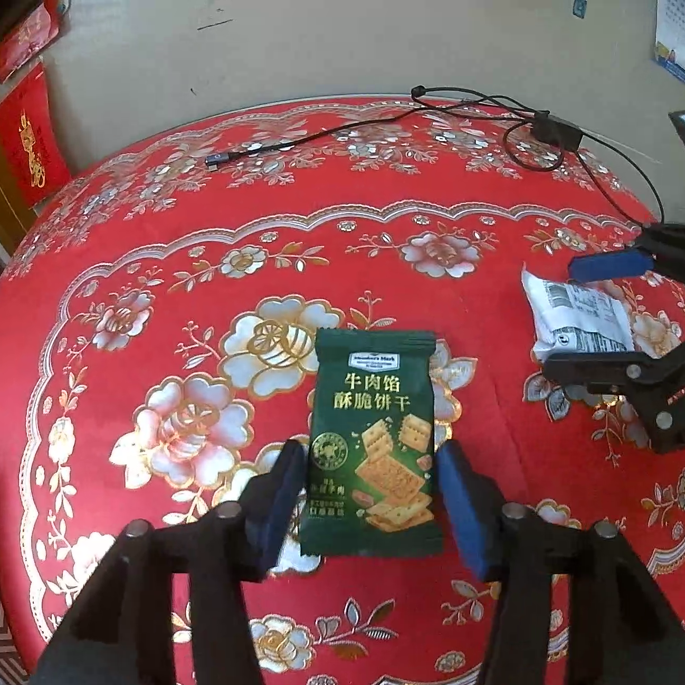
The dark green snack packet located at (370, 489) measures 4.6 centimetres across.
